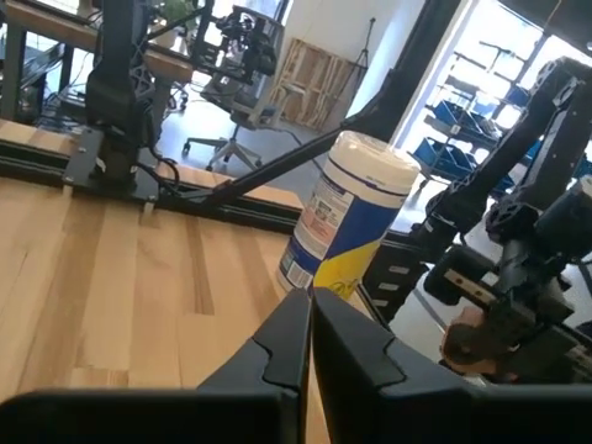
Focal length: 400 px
> Depth estimate for the surface at <33, 209>, please.
0.463 m
> How long would a straight line from the surface at <172, 250> to the surface at <47, 110> be?
2.282 m
> Is the separation between the surface at <197, 48> and the camera under 3 m? Yes or no?
yes
> how far the surface at <110, 174> from the surface at <33, 209>
0.110 m
> Determine whether the surface at <172, 250> is positioned farther from the camera than the surface at <47, 110>. Yes or no?
no
